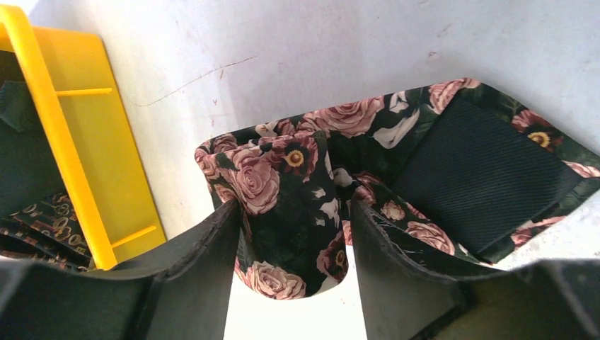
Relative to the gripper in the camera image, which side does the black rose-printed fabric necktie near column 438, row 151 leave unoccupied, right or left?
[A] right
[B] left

B

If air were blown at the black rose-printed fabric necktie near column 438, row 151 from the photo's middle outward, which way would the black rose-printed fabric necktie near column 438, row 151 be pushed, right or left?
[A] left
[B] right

B

